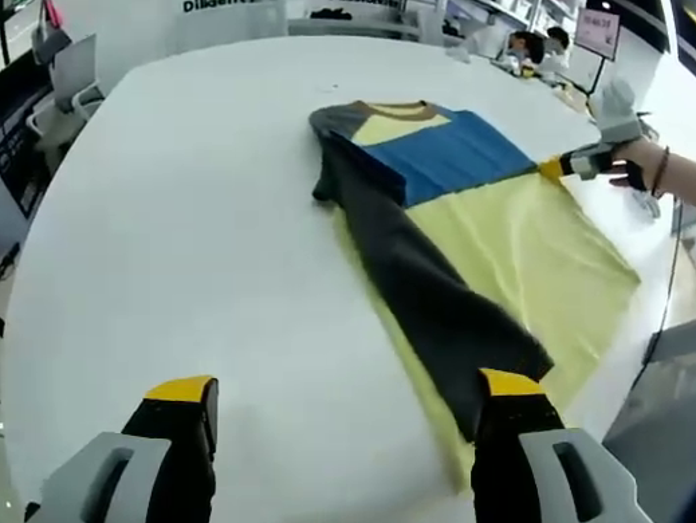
Q: What's the range from the camera to the spot at <288, 319>, in mm? Just the number.
A: 182
Q: What's the range from the camera to the spot at <207, 101>, in mm? Just the number.
A: 365
Q: What's the range from the camera to the spot at <535, 170>, in mm? Just the number.
A: 341
Q: What's the range from the camera to the spot at <496, 290>, in mm? Just the number.
A: 209
Q: What's the range from the camera to the spot at <499, 164>, in mm? Just the number.
A: 328
